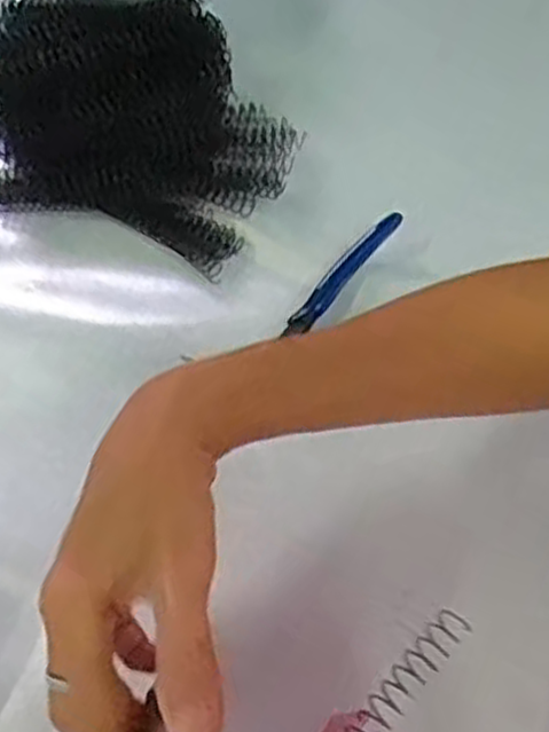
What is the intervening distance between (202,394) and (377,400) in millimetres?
77

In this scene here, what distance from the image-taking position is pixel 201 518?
31.3 centimetres

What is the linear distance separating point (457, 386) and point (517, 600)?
0.372ft

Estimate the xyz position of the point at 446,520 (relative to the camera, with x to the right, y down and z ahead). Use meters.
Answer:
(0.086, 0.076, 0.431)

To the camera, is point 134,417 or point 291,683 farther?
point 291,683

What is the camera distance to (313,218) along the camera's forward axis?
0.539 m

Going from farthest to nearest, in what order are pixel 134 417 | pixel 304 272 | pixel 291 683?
pixel 304 272, pixel 291 683, pixel 134 417

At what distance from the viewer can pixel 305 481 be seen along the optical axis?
44.5 centimetres

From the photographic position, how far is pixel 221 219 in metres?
0.530

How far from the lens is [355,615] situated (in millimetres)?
415

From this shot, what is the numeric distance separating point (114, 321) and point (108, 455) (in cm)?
19.3

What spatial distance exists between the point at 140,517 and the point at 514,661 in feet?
0.634

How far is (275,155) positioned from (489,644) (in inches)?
12.26

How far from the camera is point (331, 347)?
0.342m

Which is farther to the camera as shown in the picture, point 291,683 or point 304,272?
point 304,272

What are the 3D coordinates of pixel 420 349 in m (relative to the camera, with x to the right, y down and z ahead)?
(0.060, -0.007, 0.354)

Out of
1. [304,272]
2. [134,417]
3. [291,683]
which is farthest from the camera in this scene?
[304,272]

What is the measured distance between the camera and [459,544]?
42.5 cm

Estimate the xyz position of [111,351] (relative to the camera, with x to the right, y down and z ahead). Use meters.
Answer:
(-0.091, -0.009, 0.494)

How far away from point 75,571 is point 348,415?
4.83 inches

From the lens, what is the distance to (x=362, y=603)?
0.418 meters

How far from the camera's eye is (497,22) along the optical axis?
657 mm
